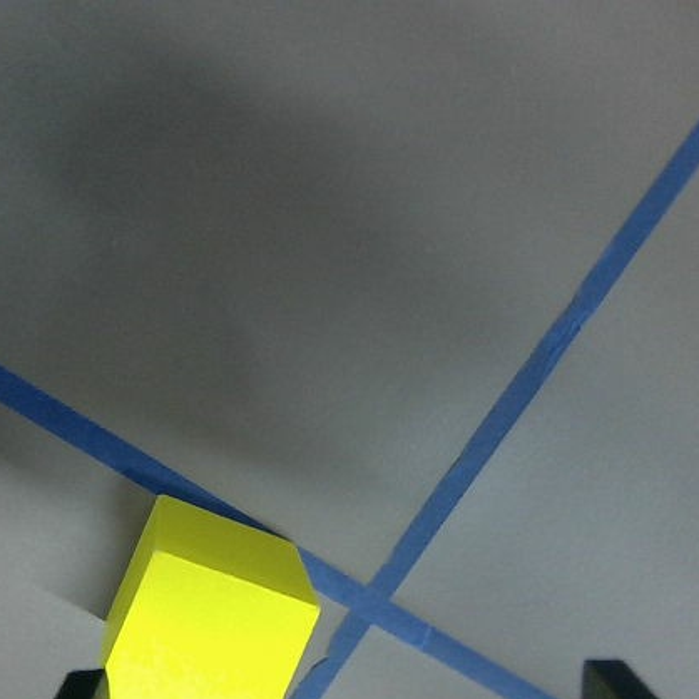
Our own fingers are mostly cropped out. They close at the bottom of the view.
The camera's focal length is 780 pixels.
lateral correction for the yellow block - left
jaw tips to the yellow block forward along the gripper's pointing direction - 2 in
